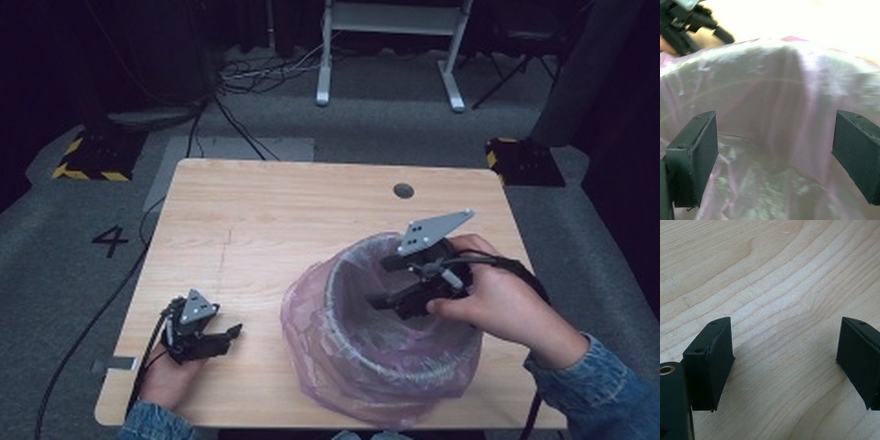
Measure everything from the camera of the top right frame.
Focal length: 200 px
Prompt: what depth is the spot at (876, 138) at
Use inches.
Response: 3.0 inches

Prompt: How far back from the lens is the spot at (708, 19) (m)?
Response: 0.345 metres

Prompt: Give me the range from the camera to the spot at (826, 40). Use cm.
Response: 40.4 centimetres

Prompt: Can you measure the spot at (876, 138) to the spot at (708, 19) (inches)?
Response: 13.8 inches

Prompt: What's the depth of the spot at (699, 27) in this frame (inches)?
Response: 13.7 inches

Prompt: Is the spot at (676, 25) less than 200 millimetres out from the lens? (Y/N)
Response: N

